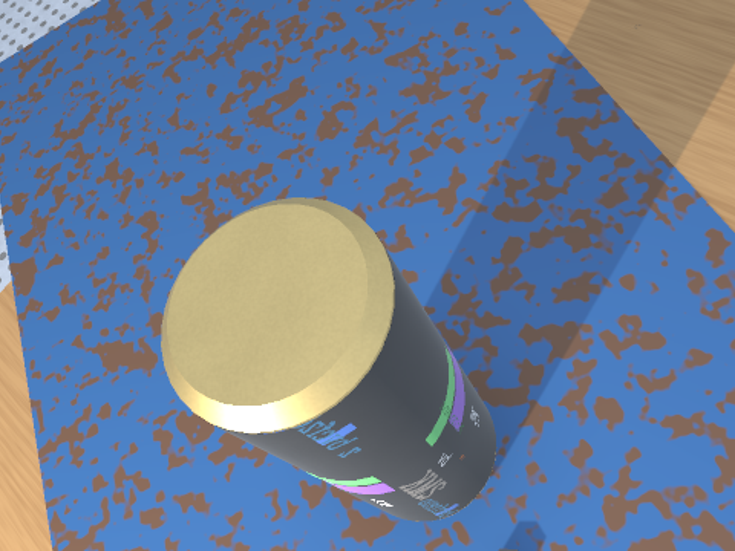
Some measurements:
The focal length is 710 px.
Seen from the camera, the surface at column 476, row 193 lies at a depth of 0.297 m.
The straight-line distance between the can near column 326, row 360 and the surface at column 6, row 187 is 0.337 m.
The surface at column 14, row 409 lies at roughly 0.327 m from the camera.
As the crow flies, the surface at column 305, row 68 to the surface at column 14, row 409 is 0.217 m.
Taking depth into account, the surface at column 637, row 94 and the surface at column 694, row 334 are 0.107 m apart.
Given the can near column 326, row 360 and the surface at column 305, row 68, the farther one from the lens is the surface at column 305, row 68.
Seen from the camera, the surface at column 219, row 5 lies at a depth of 0.408 m.
